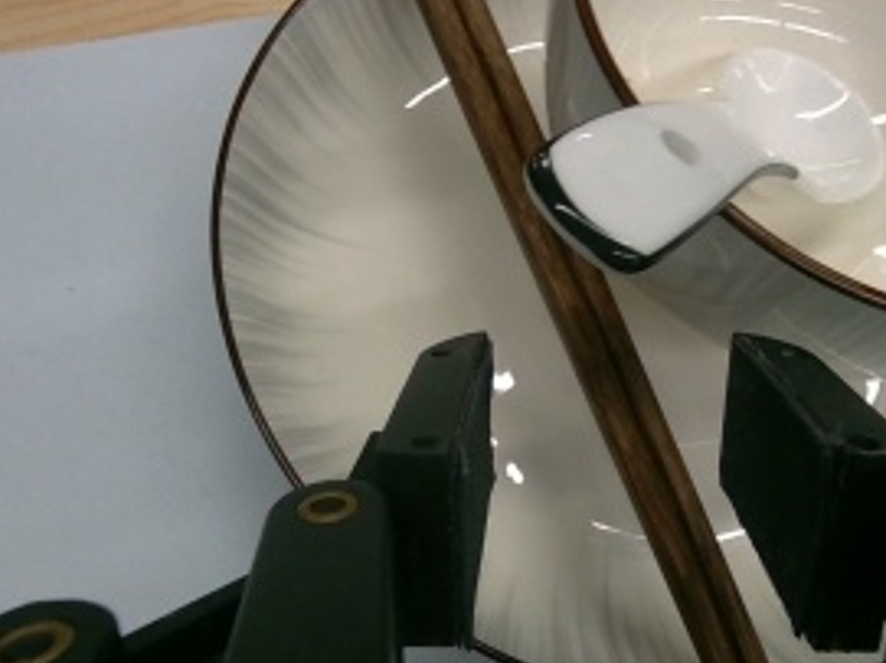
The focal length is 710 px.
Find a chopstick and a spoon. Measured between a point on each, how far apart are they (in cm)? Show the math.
Chopstick: pixel (580, 302), depth ≈ 12.8 cm
Spoon: pixel (639, 174), depth ≈ 7.8 cm
Difference across the image ≈ 0.9 cm
Depth difference = 12.8 − 7.8 = 5.0 cm
Straight-line distance = √(difference across the image² + depth difference²) = √(0.9² + 5.0²) = 5.1 cm
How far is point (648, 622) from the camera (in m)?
0.135
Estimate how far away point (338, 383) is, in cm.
14.2
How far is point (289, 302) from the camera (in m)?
0.138
